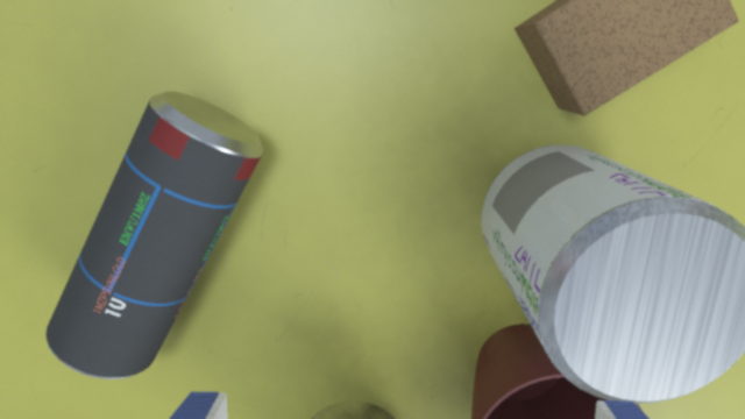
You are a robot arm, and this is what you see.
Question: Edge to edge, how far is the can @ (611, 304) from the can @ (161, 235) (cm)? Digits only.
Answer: 11.0

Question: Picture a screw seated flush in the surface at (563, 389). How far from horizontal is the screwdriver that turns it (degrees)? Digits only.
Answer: 14

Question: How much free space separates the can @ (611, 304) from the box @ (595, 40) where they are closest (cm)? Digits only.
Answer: 1.7

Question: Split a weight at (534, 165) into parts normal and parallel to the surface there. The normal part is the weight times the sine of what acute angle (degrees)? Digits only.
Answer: 0

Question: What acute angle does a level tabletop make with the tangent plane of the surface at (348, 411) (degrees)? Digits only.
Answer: 76

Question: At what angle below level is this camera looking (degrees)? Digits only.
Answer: 74

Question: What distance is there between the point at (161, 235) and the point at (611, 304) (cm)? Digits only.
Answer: 17.7

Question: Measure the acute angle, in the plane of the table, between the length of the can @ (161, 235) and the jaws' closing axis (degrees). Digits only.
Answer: 61

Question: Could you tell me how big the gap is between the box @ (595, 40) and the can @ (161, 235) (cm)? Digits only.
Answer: 12.8

